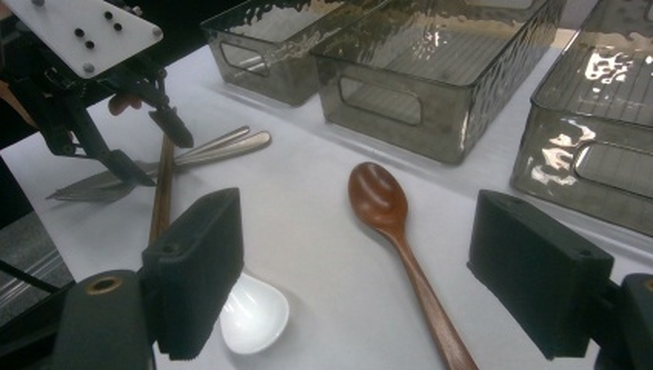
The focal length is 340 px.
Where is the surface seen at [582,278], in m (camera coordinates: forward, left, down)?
(0.066, -0.051, 0.019)

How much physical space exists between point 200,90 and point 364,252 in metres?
0.341

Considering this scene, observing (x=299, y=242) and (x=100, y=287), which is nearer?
(x=100, y=287)

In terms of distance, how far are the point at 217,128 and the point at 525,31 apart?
0.316 m

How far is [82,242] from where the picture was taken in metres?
0.294

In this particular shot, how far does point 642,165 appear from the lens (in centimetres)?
19.6

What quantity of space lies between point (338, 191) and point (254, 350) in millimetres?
138

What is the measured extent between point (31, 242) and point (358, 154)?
1502 millimetres

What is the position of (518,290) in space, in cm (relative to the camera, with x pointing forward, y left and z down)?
(8.2, -4.7, 2.6)

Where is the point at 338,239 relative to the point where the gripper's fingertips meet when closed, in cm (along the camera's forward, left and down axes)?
(13.9, 0.0, 3.4)

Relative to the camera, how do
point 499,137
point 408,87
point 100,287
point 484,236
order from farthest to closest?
point 499,137 > point 408,87 > point 484,236 > point 100,287

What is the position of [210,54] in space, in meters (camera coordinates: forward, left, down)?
(0.530, 0.184, -0.207)

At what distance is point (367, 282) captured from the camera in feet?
0.734

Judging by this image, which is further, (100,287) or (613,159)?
(613,159)

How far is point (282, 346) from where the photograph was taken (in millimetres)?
205

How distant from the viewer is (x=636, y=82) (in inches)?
12.71

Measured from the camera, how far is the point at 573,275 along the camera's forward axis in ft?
0.217

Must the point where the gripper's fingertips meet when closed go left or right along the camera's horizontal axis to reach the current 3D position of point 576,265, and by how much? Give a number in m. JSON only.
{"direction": "right", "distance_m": 0.041}

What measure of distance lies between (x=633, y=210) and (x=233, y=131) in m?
0.342

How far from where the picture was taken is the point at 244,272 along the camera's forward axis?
9.63 inches

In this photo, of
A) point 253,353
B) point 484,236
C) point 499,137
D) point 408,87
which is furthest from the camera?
point 499,137

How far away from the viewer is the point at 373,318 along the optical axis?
0.207 meters

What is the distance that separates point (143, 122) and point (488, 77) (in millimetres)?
390

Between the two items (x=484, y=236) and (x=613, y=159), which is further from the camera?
(x=613, y=159)

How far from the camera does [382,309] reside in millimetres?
210

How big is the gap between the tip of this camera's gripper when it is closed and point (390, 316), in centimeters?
12.4

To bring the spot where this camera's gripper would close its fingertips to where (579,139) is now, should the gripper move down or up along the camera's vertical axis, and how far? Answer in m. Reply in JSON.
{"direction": "up", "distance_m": 0.034}
